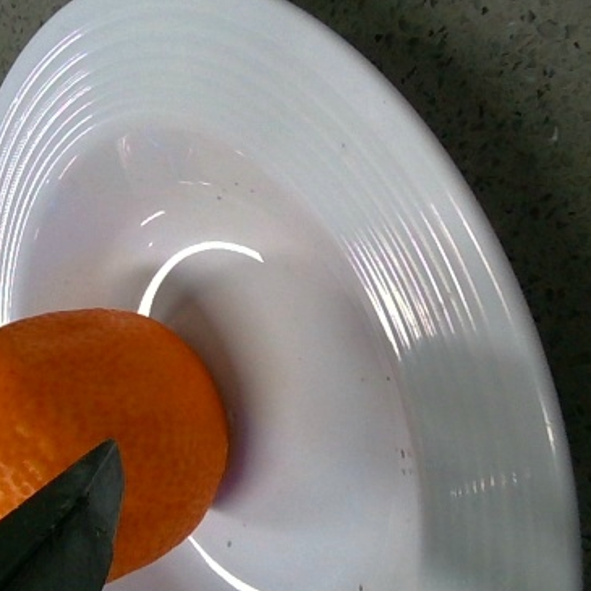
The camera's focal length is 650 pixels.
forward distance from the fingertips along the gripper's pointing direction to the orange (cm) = 3.7
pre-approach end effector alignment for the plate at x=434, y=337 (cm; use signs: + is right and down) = +1.1, -1.4
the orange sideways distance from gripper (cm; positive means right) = -6.2
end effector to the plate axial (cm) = 1.3
